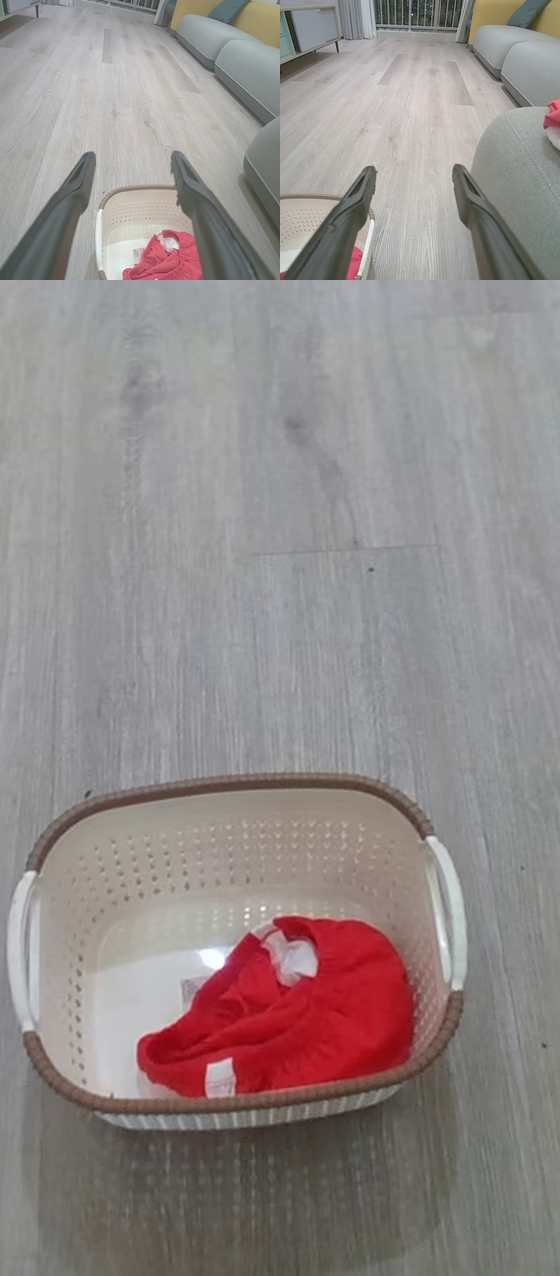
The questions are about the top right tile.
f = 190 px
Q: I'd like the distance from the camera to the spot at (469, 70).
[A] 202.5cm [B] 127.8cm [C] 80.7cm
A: [A]
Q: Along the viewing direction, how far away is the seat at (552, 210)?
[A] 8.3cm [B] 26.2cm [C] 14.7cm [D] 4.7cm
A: [B]
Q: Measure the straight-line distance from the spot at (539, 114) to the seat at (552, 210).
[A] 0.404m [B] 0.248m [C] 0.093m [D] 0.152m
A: [B]
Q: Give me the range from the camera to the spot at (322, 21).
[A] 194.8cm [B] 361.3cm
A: [A]
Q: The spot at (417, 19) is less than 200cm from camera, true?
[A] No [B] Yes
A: [A]
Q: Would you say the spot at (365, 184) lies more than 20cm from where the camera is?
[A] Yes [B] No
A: [B]
